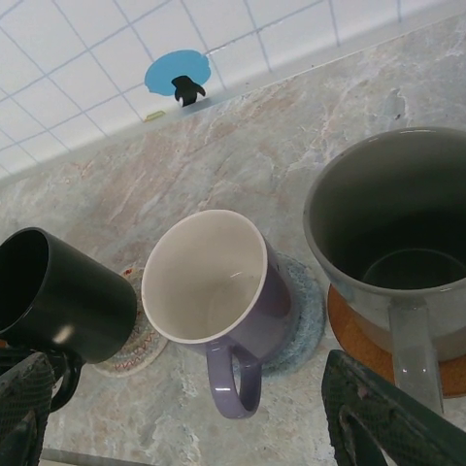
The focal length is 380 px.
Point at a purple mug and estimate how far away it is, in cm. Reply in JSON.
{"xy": [217, 295], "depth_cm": 31.1}
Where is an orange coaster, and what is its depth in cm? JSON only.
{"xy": [463, 374], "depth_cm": 20.8}
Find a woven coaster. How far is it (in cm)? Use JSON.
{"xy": [144, 345], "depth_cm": 33.1}
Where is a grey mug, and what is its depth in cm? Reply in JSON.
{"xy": [394, 216], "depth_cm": 21.2}
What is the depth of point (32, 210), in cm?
56.0
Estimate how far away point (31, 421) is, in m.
0.083
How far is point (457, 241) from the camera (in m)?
0.210
